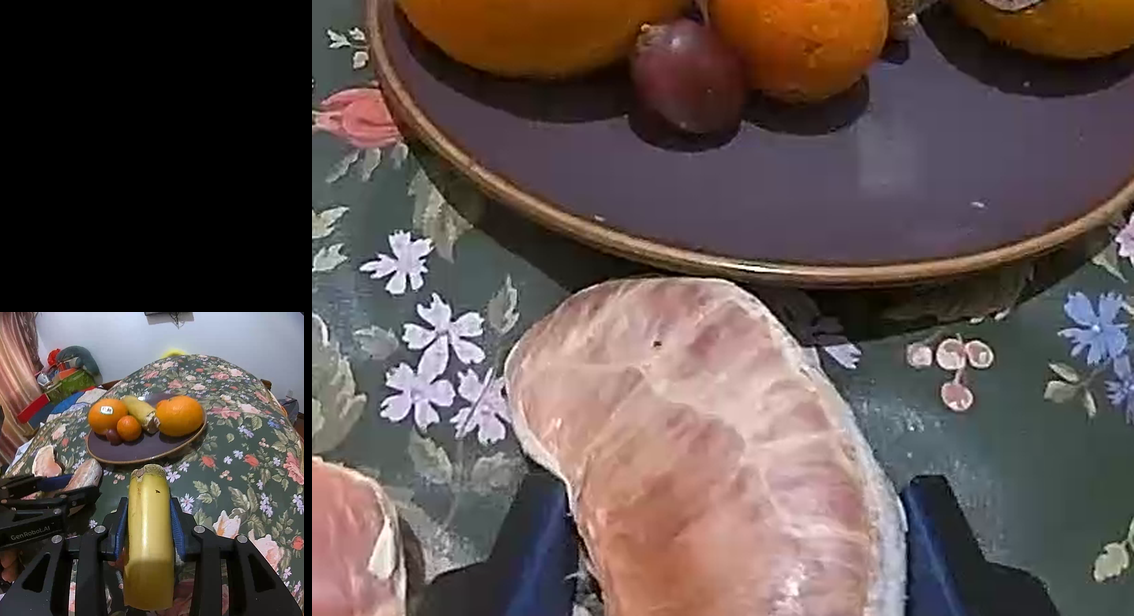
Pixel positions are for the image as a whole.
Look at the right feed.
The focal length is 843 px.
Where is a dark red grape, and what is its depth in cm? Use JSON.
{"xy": [685, 78], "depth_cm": 15.3}
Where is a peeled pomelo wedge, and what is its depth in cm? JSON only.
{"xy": [732, 608], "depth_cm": 9.8}
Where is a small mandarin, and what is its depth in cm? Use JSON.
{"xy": [798, 14], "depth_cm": 15.3}
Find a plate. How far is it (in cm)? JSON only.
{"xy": [874, 199], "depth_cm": 16.0}
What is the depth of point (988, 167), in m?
0.167
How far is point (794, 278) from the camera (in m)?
0.132
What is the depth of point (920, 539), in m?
0.103
